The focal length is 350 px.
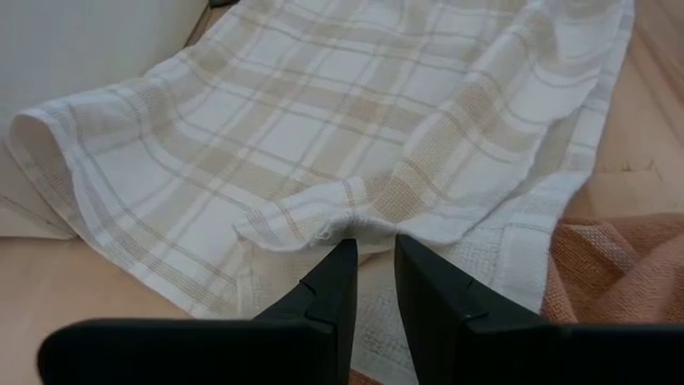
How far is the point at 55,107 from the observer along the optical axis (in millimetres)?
168

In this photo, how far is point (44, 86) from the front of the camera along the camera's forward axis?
0.189 metres

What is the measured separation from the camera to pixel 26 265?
8.02 inches

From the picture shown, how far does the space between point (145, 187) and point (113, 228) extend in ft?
0.104

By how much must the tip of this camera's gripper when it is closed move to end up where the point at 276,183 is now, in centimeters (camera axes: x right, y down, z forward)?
(-5.3, -2.7, 10.5)

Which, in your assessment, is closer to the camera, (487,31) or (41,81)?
(41,81)

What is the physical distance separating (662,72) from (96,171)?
357 mm

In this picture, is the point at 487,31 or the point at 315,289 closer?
the point at 315,289

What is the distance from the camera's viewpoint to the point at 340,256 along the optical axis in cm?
8.7

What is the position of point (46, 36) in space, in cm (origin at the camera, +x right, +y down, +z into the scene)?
(-16.8, -9.0, 19.3)

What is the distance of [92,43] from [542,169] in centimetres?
28.5

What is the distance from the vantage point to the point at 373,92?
0.246 meters

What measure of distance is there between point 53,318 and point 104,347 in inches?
8.03

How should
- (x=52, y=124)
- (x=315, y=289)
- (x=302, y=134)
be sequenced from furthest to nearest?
(x=302, y=134), (x=52, y=124), (x=315, y=289)

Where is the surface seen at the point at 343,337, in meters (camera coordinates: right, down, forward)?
(0.000, 0.025, 0.061)

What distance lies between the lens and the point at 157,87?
0.758 ft

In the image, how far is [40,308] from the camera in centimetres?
18.6

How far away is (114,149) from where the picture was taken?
202 millimetres

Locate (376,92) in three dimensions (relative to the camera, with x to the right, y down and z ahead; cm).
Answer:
(2.3, -7.4, 24.6)

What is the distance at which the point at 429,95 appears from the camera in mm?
234

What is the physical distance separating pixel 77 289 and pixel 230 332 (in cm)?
21.2

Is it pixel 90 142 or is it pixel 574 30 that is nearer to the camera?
pixel 90 142

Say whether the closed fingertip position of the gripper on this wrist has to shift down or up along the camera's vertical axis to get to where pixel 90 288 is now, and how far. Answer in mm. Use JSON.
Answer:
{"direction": "down", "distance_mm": 32}

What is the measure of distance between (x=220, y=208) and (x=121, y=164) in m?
0.065

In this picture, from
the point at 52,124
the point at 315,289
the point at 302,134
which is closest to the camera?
the point at 315,289

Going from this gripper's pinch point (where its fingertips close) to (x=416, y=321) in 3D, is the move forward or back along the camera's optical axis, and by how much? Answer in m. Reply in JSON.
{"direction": "back", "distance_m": 0.026}

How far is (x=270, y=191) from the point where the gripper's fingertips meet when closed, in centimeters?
11.7
